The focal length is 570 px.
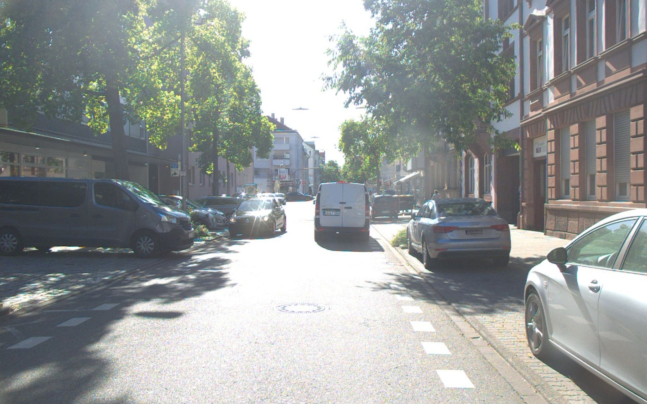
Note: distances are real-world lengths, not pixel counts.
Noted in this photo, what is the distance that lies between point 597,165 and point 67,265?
14320mm

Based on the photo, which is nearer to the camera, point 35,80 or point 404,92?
point 404,92

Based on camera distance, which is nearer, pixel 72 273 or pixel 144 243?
pixel 72 273

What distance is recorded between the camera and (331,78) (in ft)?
56.2

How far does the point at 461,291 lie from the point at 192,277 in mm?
5083

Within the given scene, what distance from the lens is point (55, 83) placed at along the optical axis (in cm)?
1611

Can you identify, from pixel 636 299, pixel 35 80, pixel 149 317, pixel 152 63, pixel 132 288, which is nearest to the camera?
pixel 636 299

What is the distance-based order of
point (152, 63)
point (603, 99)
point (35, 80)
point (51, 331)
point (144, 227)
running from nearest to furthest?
point (51, 331) → point (144, 227) → point (603, 99) → point (35, 80) → point (152, 63)

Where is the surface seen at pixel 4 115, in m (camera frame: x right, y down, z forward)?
(-11.24, -2.92, 20.09)

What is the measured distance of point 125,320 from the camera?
7165 mm

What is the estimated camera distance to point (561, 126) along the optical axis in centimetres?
1881

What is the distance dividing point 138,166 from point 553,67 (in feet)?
99.2

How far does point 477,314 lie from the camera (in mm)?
7524

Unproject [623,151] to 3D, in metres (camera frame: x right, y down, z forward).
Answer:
(7.93, -1.27, 14.96)

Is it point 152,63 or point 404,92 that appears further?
point 152,63

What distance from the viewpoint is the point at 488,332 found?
257 inches

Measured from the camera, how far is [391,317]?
7.27m

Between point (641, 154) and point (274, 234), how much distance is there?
12.8m

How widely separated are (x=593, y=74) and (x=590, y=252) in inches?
523

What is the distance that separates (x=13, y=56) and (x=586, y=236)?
1704 cm

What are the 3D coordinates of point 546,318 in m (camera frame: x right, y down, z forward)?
(2.14, 1.06, 5.43)

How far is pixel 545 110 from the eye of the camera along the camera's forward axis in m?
20.1

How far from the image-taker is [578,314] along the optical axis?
4572 millimetres
